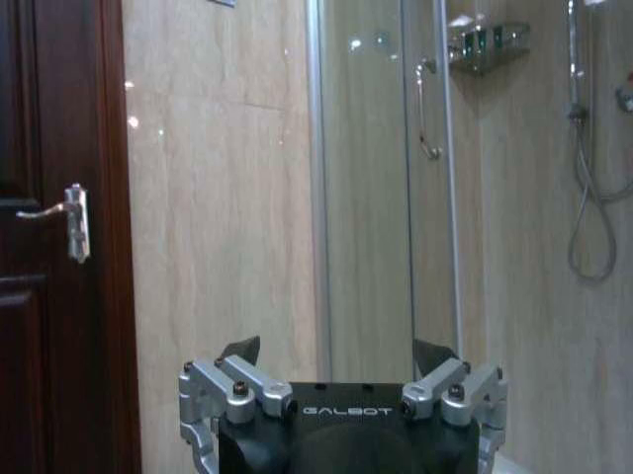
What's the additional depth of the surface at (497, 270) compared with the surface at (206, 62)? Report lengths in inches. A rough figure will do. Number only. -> 20
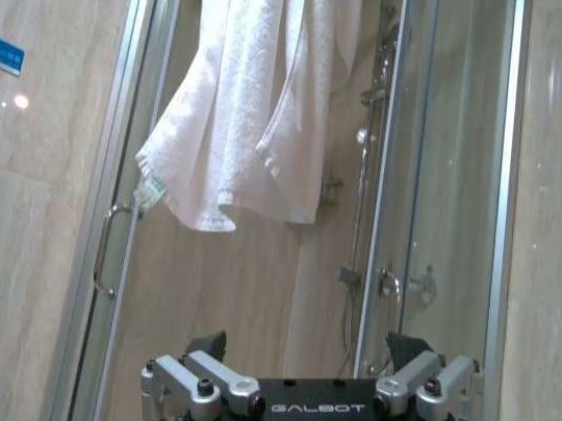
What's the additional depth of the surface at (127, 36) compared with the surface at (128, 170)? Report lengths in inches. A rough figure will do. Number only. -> 15
